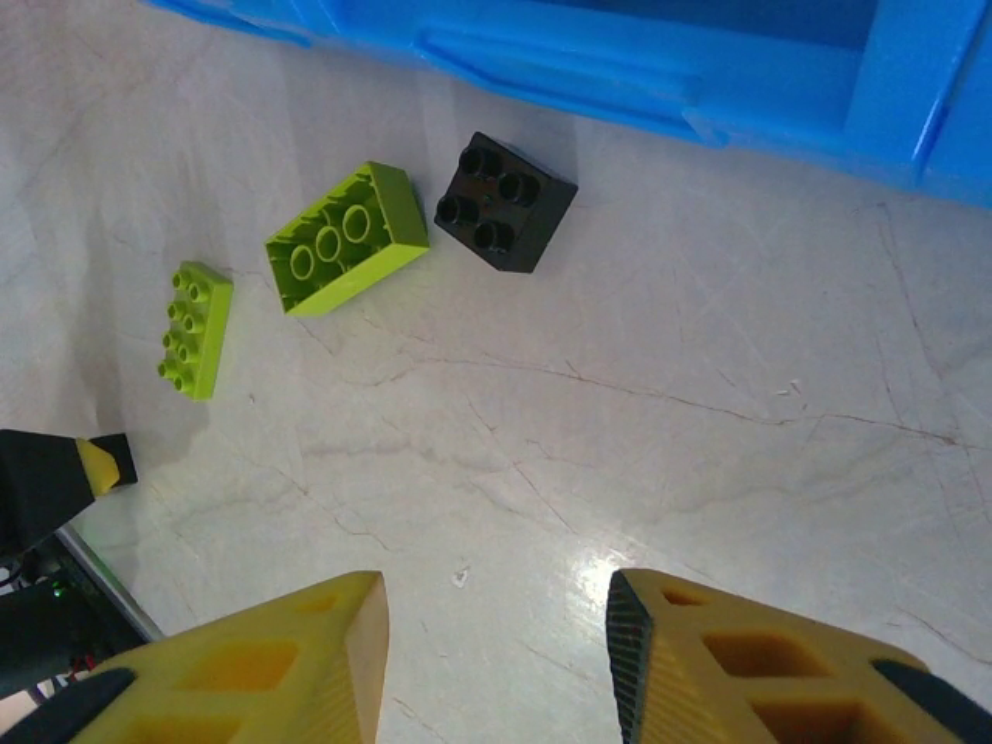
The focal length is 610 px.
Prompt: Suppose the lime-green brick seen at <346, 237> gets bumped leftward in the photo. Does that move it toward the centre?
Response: no

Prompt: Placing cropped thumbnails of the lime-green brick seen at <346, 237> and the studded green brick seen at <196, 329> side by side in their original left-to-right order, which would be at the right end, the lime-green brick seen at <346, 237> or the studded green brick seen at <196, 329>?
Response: the lime-green brick

